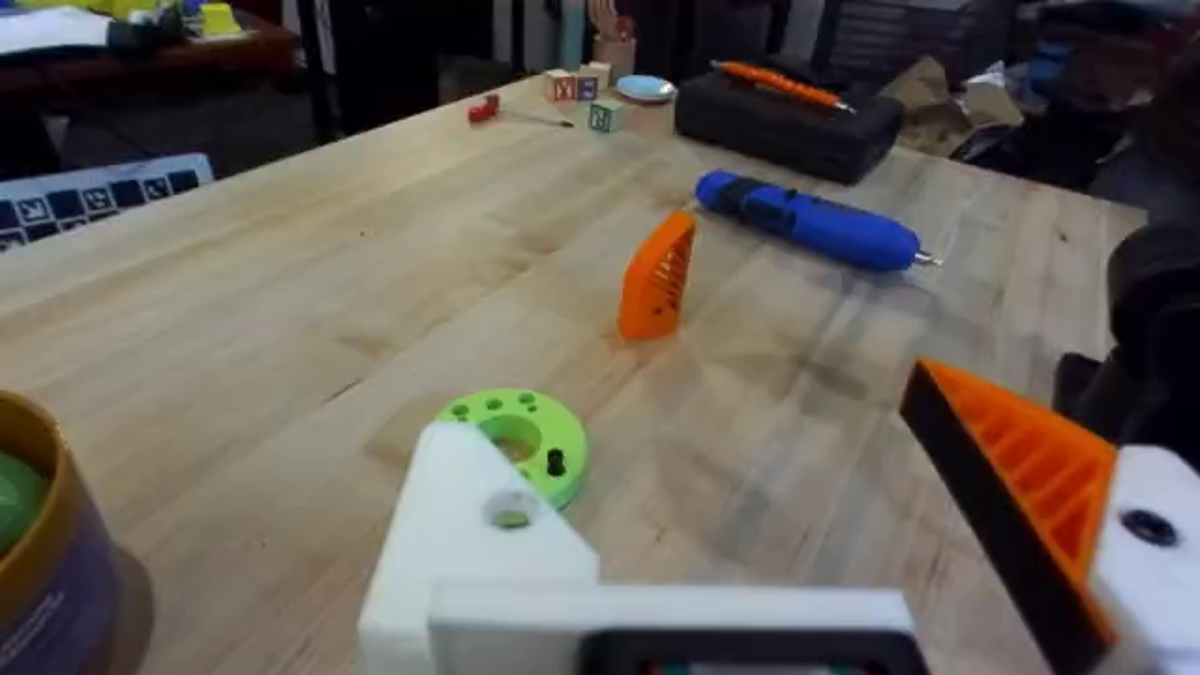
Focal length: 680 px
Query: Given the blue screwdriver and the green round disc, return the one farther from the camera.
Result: The blue screwdriver is the farther one.
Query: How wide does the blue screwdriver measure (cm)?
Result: Maybe 4.6 centimeters.
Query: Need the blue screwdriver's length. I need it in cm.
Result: 22.7 centimeters, roughly.
